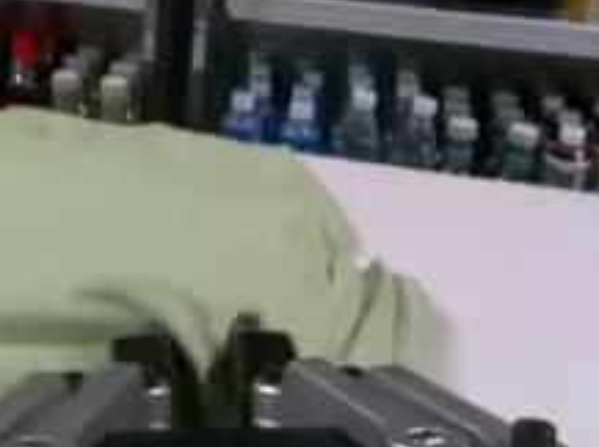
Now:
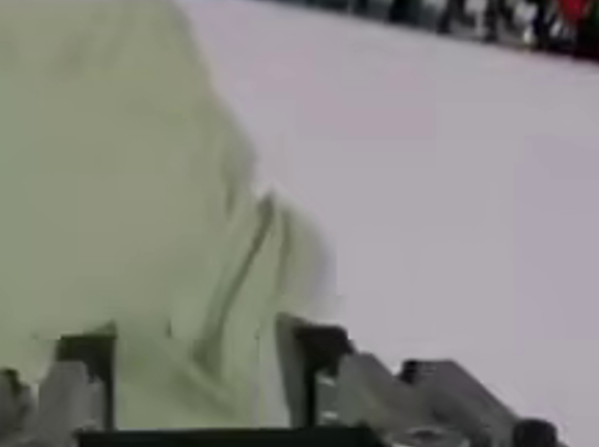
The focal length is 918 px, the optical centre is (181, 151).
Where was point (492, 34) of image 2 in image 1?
[596, 167]
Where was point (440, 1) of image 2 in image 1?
[529, 133]
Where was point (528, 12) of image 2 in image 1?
out of view
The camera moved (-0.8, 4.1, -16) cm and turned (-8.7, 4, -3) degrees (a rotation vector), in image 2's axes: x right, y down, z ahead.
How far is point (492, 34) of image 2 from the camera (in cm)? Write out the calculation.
Same point in image 1: (596, 167)
Lens distortion: small
Without the rotation = (596, 167) rotated by (8.7, -4, 3) degrees = (526, 48)
Shift in x = 526 - 492 = 34 px
Pixels from centre = 526 - 181 = 345 px
Depth = (focal length · move right - pixels from centre · move ahead) / shift = (918 · (-0.8) - 345 · (-16)) / 34 = (-734.4 - (-5520)) / 34 = 4785.6 / 34 = 140.8 cm
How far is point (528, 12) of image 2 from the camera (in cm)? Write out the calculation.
Same point in image 1: out of view, so can't triangulate
Depth by eye ≈ 140.4 cm
